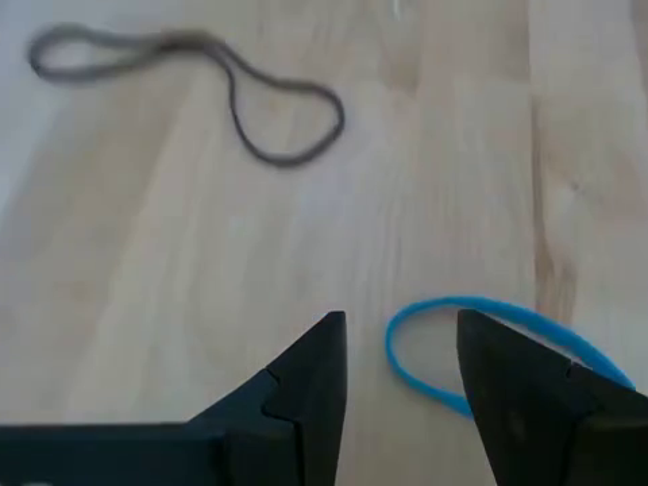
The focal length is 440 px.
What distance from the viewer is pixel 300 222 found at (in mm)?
155

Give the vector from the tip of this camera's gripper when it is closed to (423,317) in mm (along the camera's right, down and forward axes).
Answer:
(13, 4, 30)

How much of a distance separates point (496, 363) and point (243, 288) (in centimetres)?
8.9

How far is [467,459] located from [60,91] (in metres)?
0.204

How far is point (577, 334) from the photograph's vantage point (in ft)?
0.433

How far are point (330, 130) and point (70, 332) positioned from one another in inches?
4.45

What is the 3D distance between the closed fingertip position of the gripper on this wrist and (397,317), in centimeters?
3.1

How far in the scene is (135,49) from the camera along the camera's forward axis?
0.639ft

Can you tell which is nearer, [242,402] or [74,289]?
[242,402]

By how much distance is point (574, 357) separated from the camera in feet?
0.424

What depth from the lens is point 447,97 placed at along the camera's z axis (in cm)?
17.4

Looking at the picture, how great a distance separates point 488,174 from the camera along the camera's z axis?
0.519 feet

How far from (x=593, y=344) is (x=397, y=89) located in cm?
11.9

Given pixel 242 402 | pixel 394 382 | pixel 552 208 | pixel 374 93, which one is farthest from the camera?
pixel 374 93

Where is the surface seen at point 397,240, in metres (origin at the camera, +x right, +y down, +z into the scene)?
(0.026, -0.001, 0.150)

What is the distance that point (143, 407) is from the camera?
13.3 centimetres

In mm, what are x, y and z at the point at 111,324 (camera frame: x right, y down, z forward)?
(-67, 26, 144)

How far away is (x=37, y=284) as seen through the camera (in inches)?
5.99

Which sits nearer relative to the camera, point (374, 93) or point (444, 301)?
point (444, 301)

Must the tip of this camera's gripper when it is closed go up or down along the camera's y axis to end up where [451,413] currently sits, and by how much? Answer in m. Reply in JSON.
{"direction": "down", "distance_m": 0.030}

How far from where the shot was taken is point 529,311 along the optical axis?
13.6 centimetres

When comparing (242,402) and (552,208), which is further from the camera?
(552,208)

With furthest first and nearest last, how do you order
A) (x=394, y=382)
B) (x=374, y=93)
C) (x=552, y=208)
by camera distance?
1. (x=374, y=93)
2. (x=552, y=208)
3. (x=394, y=382)

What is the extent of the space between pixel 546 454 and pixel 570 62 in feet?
0.572

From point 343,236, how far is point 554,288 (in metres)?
0.072

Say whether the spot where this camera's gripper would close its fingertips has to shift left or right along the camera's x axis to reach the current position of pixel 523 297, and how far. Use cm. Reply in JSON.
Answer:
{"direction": "right", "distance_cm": 4.6}

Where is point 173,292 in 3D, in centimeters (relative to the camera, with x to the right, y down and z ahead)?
(-4.9, 1.6, 14.7)
